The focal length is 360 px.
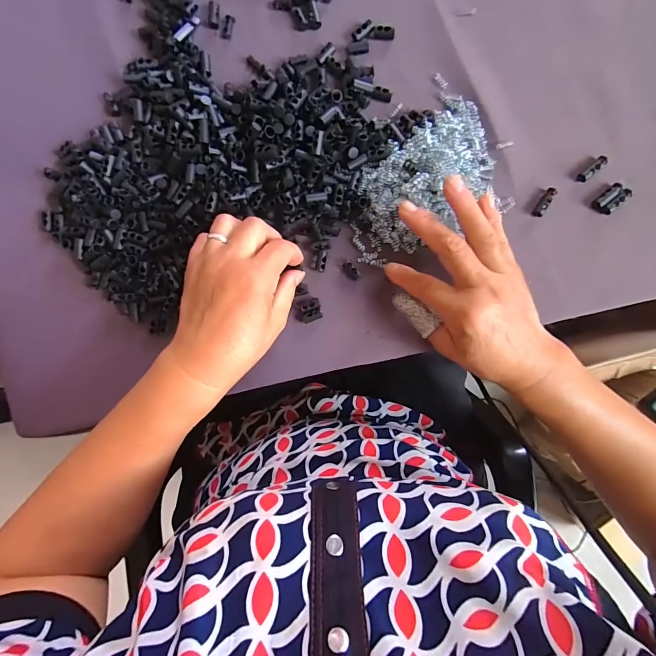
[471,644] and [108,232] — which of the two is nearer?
[471,644]

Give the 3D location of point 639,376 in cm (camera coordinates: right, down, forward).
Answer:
(58.8, 9.2, 67.4)

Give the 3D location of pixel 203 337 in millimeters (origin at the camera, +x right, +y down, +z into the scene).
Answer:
(-89, 6, 256)

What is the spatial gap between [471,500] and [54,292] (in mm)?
398

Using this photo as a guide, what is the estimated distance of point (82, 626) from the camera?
0.714 feet

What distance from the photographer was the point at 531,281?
32.0 cm

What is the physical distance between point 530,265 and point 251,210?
252mm

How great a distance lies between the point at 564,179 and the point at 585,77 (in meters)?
0.091

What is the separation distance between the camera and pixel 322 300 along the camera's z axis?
32.6cm

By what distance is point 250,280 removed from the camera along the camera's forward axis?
0.807ft

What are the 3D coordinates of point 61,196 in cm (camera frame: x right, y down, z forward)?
(-24.0, -11.8, 32.1)

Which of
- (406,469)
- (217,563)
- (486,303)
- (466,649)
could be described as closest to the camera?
(466,649)

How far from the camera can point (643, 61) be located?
301 mm

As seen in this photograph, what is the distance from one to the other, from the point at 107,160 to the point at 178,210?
0.077 metres

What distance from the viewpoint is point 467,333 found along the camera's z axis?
0.852ft

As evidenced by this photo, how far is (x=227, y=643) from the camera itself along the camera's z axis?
17.3 centimetres

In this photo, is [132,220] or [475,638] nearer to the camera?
[475,638]

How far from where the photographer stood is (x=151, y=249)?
1.035 ft

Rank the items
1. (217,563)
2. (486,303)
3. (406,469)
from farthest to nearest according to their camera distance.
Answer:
1. (406,469)
2. (486,303)
3. (217,563)

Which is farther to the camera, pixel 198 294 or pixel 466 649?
pixel 198 294

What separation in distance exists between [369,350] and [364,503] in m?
0.138

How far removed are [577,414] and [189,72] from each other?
42.4cm

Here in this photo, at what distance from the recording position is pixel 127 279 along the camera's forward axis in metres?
0.319
